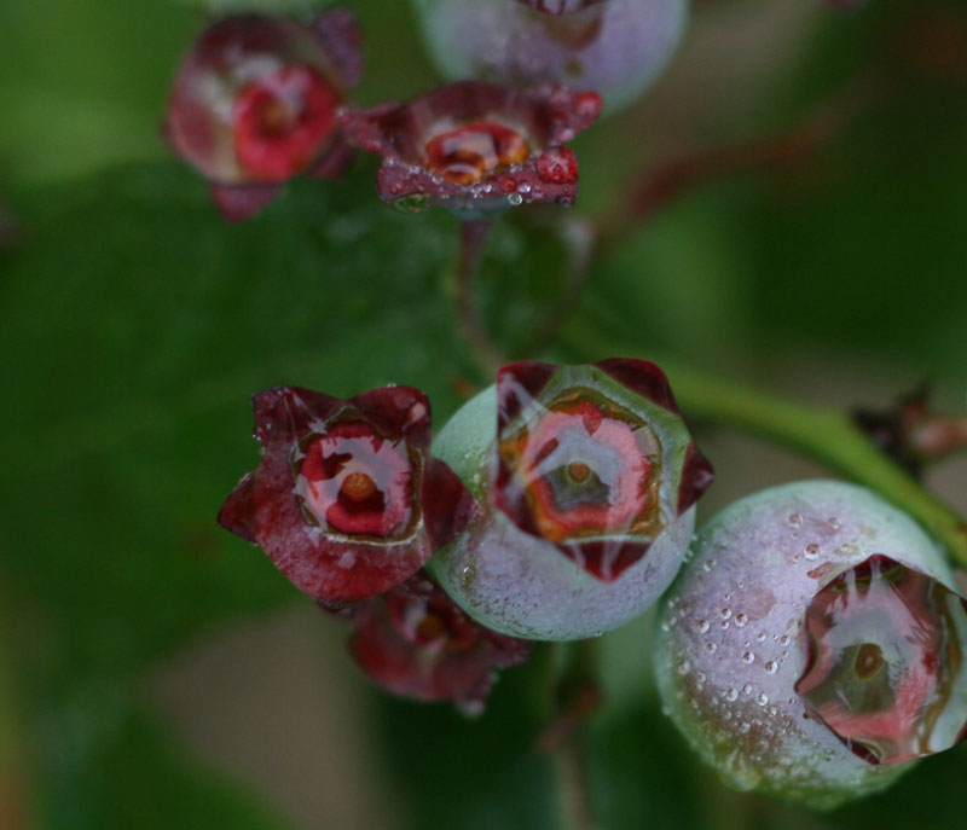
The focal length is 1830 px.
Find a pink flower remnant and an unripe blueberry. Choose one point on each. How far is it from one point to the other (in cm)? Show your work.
Pink flower remnant: pixel (347, 491), depth ~ 7.0 cm
Unripe blueberry: pixel (571, 498), depth ~ 6.7 cm
Gap in the image plane ~ 0.8 cm
Depth gap = 7.0 - 6.7 = 0.3 cm
Distance = sqrt(gap in the image plane**2 + depth gap**2) = sqrt(0.8**2 + 0.3**2) = 0.9 cm
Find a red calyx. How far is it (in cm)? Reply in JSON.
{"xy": [283, 122], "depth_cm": 8.2}
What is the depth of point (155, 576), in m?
0.10
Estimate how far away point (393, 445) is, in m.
0.07
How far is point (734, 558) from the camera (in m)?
0.07
